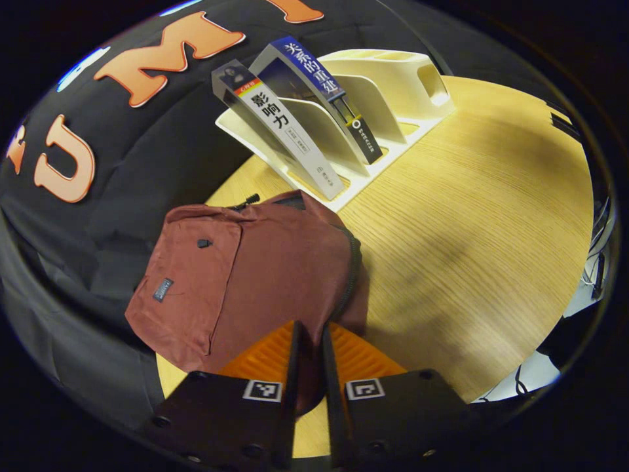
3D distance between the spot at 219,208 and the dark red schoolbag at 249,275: 5.7 inches
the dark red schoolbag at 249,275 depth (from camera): 8.9 inches
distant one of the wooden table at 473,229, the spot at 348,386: the wooden table at 473,229
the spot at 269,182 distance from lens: 17.8 inches
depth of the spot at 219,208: 11.8 inches
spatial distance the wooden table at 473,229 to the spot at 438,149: 5.3 inches
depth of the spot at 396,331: 5.9 inches
